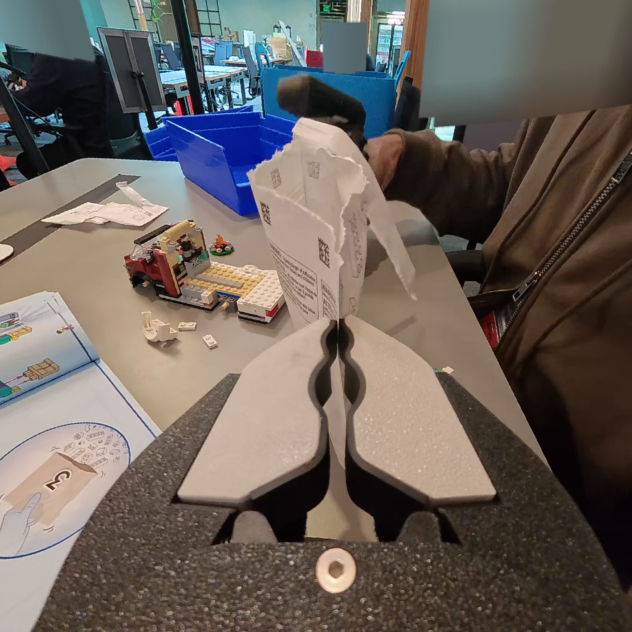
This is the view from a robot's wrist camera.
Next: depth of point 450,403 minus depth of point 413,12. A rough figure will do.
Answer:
-143 centimeters.
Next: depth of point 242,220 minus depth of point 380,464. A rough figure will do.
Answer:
50 centimeters.
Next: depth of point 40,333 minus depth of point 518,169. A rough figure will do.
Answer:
-15 centimeters.
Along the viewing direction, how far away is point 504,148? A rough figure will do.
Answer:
48 centimeters.
